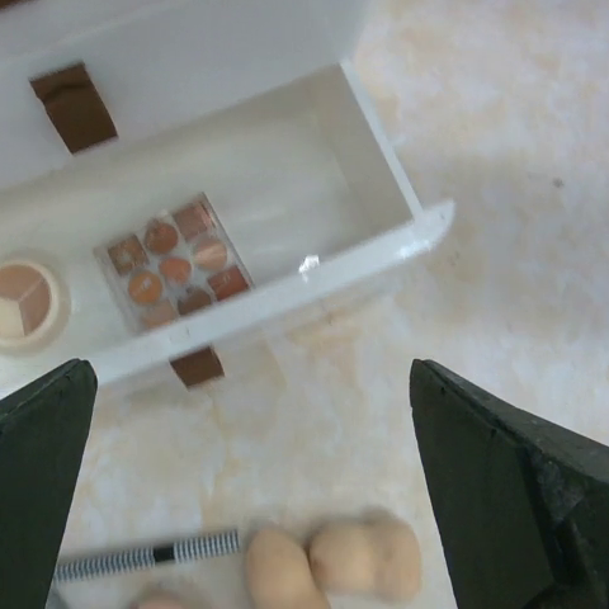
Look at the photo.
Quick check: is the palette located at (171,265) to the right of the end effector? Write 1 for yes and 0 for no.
0
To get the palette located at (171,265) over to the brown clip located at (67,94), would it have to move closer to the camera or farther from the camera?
closer
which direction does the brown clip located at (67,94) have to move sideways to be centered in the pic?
right
